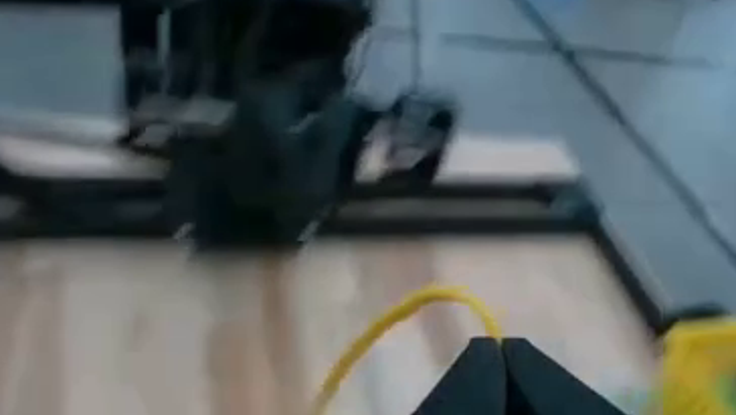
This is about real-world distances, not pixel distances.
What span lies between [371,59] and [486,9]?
3.415 ft

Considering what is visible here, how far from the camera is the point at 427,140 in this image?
41.1 centimetres

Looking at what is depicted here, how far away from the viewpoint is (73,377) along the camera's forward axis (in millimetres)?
476

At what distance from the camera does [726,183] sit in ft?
8.500

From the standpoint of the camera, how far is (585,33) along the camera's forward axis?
3581 millimetres

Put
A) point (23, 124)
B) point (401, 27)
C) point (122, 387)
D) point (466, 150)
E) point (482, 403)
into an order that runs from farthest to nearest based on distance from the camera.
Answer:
point (401, 27) > point (466, 150) > point (23, 124) > point (122, 387) > point (482, 403)

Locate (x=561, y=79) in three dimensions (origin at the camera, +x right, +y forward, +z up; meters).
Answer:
(0.917, 3.074, 0.602)

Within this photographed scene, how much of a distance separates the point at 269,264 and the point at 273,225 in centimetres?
3.5

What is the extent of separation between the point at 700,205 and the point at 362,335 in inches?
89.80

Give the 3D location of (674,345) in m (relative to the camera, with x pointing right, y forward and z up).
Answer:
(0.158, 0.319, -0.070)

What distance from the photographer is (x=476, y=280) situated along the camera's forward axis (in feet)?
2.038

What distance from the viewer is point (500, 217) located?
2.215 ft

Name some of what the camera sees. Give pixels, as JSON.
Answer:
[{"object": "thin yellow rubber band", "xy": [366, 345]}]

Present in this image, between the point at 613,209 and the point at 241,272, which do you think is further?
the point at 613,209

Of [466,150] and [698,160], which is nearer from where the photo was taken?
[466,150]

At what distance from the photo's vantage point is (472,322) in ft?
1.895

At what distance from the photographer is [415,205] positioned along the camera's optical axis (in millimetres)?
679

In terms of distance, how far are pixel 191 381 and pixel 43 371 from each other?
99mm
